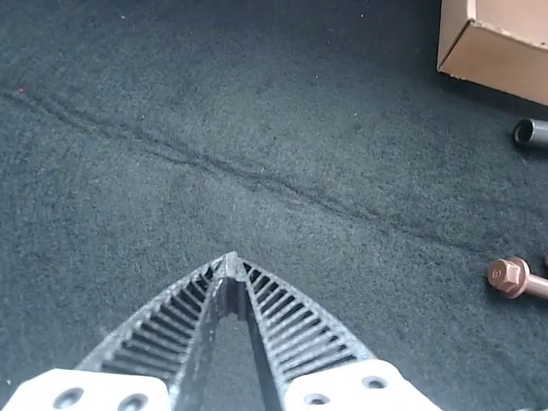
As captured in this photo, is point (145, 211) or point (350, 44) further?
point (350, 44)

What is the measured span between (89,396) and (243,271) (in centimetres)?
5.9

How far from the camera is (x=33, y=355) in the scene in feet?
0.504

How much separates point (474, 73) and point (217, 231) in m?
0.209

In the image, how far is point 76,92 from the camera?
216mm

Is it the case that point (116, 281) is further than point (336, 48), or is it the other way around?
point (336, 48)

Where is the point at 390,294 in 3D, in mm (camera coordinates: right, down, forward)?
(60, 46, 190)

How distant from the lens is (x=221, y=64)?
0.244 m

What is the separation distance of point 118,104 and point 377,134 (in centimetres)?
15.2

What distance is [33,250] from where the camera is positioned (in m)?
0.173

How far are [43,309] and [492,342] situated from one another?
20.4 cm

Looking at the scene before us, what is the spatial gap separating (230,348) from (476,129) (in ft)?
0.673

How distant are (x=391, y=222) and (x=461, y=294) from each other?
4.9 centimetres

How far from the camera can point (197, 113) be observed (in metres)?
0.223

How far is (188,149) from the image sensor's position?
210mm

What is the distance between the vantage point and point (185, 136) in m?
0.214

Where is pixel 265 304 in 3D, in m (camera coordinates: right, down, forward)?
(0.000, 0.028, 0.103)

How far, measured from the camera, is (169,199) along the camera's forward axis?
0.195 m

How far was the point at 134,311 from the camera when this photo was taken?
16.7 cm

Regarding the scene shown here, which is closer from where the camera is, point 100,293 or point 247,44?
point 100,293

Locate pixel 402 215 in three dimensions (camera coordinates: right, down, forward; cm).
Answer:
(7.4, 0.9, 21.2)
